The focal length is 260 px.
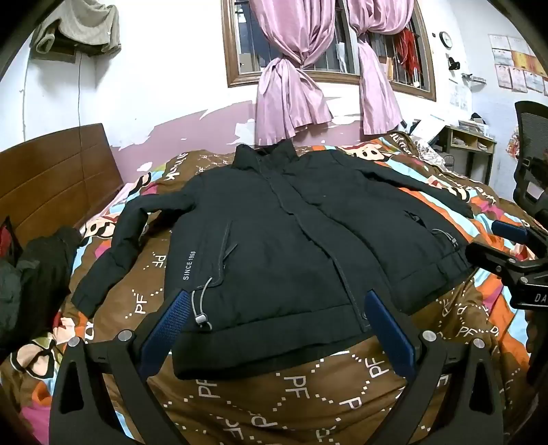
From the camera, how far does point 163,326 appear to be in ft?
0.268

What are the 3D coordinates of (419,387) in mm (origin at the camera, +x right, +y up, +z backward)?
(38, -41, -47)

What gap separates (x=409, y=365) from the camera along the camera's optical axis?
0.062 meters

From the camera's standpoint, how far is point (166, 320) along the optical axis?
84mm

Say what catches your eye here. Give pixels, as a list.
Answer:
- black office chair (531, 154)
- wooden headboard (58, 181)
- black zip-up jacket (284, 233)

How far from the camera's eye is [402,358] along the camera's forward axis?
0.067 metres

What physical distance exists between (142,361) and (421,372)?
85 millimetres

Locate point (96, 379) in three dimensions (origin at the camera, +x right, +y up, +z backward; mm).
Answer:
(-59, -48, -53)

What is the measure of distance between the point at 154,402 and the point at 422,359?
0.079 meters

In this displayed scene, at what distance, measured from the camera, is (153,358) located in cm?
7.1

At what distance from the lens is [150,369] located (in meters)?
0.067

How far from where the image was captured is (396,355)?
0.072 m

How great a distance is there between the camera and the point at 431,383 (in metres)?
0.047

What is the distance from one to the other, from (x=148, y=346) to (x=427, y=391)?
8.6cm
